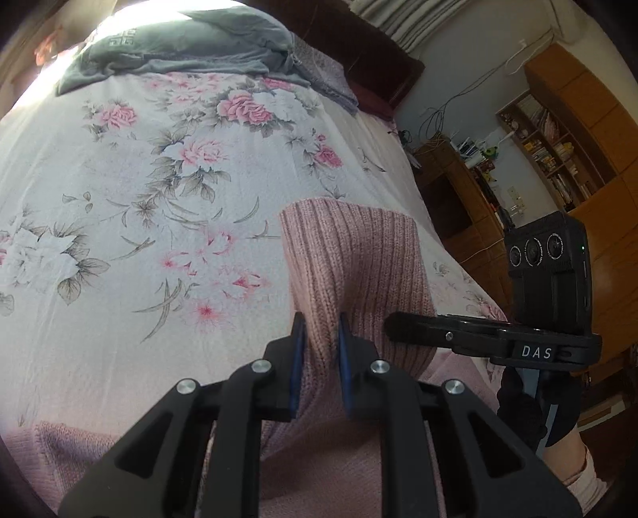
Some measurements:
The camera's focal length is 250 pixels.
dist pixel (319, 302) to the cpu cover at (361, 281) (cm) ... Not in this picture.
